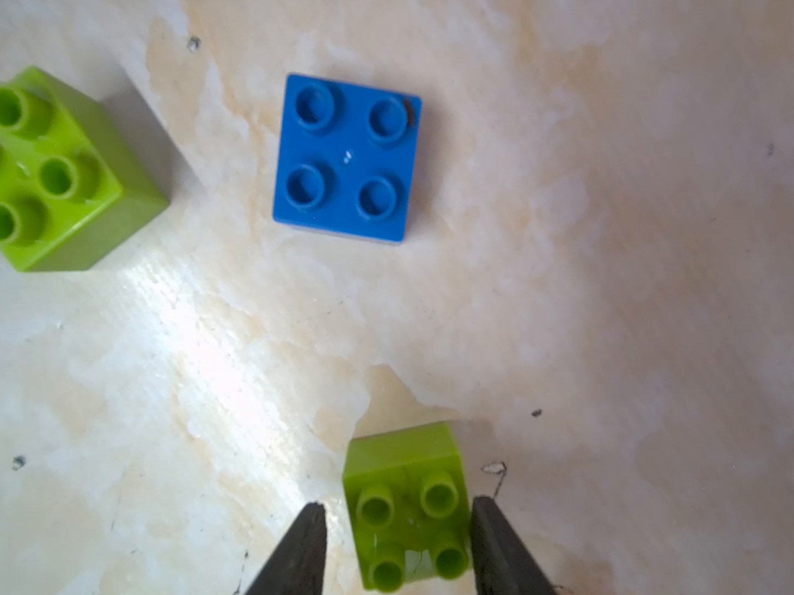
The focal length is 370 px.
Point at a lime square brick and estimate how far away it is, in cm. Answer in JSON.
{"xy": [42, 169], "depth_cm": 8.2}
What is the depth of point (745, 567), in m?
0.123
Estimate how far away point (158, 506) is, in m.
0.113
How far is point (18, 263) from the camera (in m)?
0.088
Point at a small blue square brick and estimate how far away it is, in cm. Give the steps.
Pixel: (350, 128)
Edges: (280, 149), (412, 167)
Size in the image = √((412 - 280)² + (167 - 149)²) = 133 px
True size ≈ 3.1 cm
Distance from the camera = focal length × true size / size in the image = 370 × 3.1 / 133 = 8.6 cm
